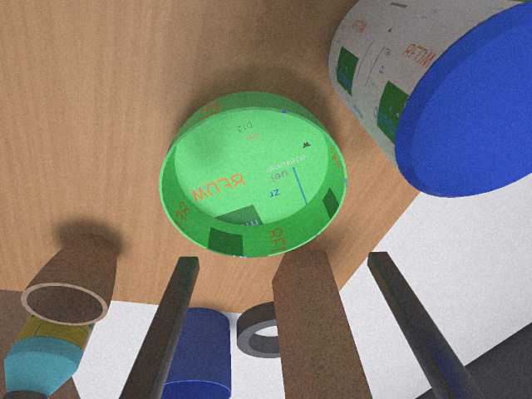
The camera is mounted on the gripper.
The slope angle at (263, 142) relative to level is 0°.
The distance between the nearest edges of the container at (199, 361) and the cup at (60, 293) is 0.099 meters.
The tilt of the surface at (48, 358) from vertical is 31°.
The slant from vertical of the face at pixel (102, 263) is 10°.
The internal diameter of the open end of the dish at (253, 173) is 0.129 meters.
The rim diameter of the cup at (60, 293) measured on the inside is 0.054 meters.
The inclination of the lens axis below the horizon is 51°.
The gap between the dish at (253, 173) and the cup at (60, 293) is 0.080 meters.
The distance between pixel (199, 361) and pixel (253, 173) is 0.215 meters.
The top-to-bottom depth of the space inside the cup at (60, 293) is 0.057 meters.
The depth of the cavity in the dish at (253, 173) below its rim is 0.035 meters.
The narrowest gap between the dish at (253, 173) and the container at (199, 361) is 0.143 meters.
